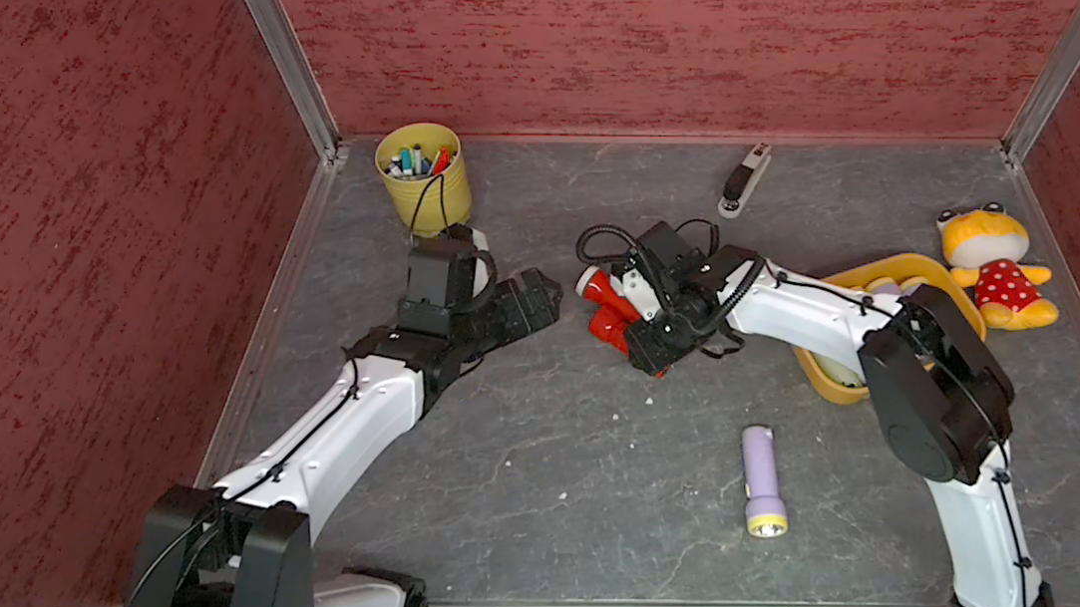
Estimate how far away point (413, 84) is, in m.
1.175
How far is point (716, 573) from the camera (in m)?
0.810
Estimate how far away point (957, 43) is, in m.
1.112
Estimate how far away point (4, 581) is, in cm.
64.0
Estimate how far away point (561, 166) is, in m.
1.198
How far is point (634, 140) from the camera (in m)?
1.254
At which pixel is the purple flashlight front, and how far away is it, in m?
(766, 513), 0.818 m
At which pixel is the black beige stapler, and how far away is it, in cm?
(742, 181), 111.7 cm
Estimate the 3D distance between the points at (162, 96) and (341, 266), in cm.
33.5
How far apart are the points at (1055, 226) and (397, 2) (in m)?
1.093
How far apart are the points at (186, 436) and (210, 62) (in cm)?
47.7
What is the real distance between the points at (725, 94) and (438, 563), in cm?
78.7
